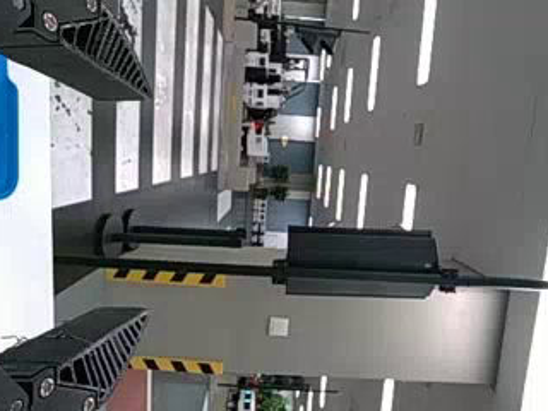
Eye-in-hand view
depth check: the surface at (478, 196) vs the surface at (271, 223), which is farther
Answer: the surface at (271, 223)
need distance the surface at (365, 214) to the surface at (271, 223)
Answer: 495 cm
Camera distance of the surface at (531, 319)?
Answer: 221 cm
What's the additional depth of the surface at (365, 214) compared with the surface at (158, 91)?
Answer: 317 cm
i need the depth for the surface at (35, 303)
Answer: 56 cm
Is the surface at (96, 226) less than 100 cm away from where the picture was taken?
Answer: no
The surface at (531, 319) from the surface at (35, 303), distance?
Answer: 260 cm
